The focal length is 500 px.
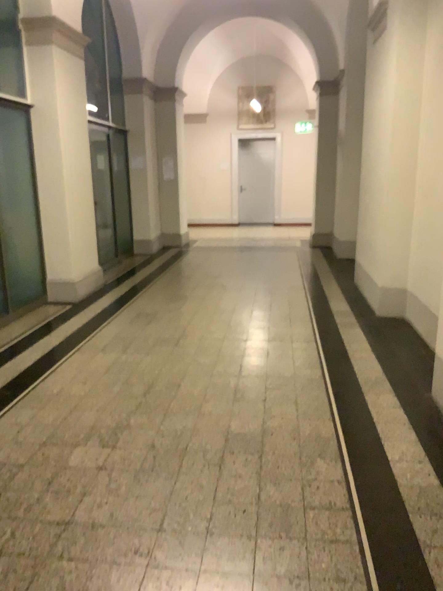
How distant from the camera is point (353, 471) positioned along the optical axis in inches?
95.0

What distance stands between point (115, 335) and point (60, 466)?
2074mm

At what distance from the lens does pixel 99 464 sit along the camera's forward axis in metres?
2.52

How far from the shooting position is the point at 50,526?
2.08 m

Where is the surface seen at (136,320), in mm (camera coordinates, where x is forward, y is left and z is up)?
(4902, 835, -316)

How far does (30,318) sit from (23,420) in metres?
2.11

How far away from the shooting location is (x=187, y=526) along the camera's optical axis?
2062mm

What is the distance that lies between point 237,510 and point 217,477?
0.26m

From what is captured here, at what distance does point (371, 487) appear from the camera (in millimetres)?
2289

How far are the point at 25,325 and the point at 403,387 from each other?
343 centimetres

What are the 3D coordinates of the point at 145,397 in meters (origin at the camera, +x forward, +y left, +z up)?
(3.27, 0.50, -0.71)

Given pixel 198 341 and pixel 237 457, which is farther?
pixel 198 341

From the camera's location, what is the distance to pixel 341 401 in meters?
3.17

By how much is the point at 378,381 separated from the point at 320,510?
1.49m

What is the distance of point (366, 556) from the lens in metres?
1.89

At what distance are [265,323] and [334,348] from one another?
2.80 ft

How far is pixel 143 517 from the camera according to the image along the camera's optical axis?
2.12 metres

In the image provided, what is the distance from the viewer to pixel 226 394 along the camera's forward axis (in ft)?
10.8

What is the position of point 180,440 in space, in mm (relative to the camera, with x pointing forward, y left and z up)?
(2734, 224, -838)
